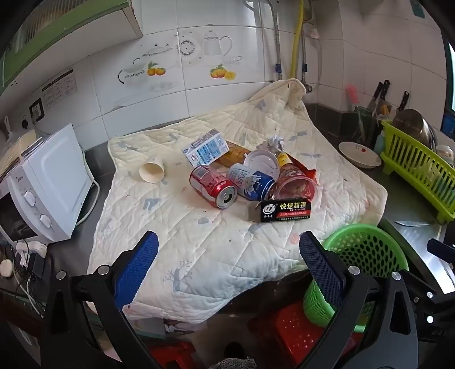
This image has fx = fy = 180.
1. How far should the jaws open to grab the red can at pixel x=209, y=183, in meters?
The red can at pixel x=209, y=183: about 0.063 meters.
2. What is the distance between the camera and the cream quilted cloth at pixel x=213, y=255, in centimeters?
Maybe 29.3 centimeters.
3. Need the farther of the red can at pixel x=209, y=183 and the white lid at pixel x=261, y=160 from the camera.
It would be the white lid.
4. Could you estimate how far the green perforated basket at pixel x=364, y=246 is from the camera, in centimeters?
Looks like 34.8 centimeters.
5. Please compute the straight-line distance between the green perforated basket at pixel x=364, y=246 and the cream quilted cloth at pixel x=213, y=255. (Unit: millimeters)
About 401 millimeters.
